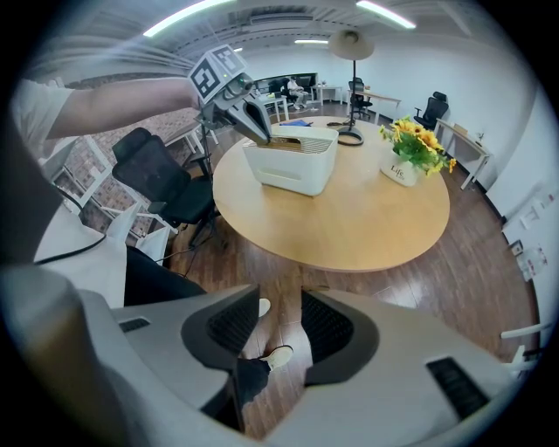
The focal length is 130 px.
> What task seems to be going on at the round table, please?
Using a hand-held gripper at a white container
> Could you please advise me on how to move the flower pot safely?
Hold it by the white pot and keep it upright, without pulling on the flowers.
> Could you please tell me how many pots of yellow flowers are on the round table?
There is one pot of yellow flowers on the table.
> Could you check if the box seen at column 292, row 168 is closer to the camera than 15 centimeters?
no
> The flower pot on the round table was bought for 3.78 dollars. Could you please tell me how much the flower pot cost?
3.78 dollars
